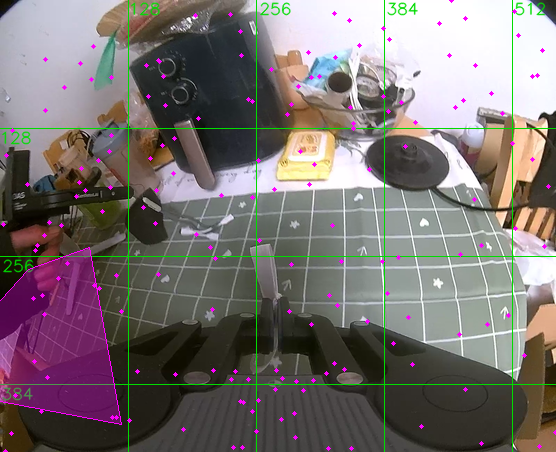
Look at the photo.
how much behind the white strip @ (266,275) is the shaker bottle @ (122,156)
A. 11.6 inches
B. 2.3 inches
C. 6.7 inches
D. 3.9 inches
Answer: A
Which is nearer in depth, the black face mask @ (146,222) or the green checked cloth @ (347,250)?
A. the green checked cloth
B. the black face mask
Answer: A
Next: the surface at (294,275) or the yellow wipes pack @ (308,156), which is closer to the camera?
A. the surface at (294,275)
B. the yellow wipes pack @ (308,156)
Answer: A
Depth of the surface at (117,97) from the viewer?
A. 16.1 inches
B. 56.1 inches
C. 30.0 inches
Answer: C
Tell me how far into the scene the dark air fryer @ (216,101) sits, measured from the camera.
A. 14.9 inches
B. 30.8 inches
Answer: A
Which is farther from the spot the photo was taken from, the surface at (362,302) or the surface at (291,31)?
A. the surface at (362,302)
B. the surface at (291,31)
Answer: B
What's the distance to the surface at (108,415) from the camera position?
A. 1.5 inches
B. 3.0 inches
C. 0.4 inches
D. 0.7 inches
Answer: A
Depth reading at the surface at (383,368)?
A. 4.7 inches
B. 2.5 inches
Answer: B
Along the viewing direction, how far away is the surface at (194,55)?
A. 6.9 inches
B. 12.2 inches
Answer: B
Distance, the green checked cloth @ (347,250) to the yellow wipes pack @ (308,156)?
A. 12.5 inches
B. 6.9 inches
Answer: B
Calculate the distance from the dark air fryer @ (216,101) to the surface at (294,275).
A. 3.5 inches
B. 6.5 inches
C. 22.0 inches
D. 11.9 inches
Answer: D
